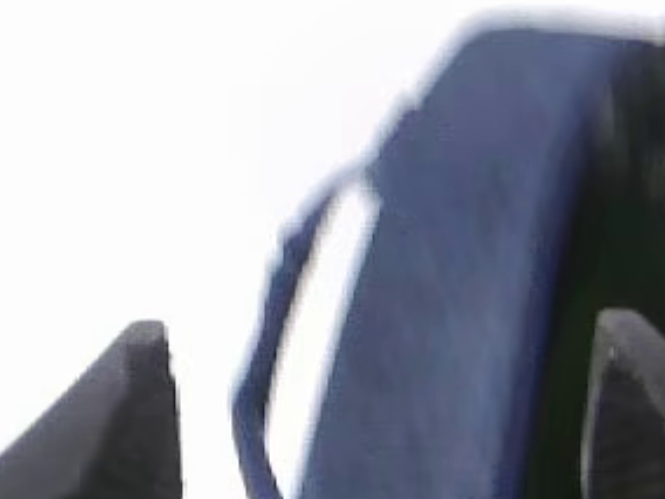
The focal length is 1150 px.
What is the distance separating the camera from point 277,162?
14.84 inches

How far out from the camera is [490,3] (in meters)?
0.333

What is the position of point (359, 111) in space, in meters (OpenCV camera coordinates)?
(0.008, -0.043, 0.359)

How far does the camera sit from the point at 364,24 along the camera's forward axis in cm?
35.5

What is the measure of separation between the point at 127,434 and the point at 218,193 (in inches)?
11.61

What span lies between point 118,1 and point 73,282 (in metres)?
0.104

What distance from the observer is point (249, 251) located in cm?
38.6

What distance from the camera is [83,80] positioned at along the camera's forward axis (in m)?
0.419

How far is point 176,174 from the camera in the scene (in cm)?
40.0

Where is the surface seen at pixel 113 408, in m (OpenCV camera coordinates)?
(-0.018, 0.013, 0.097)

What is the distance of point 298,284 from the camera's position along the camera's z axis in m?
0.372

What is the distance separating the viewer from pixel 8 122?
17.32 inches

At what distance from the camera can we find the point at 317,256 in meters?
0.371

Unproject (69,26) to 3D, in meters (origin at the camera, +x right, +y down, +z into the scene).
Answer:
(-0.096, -0.082, 0.421)
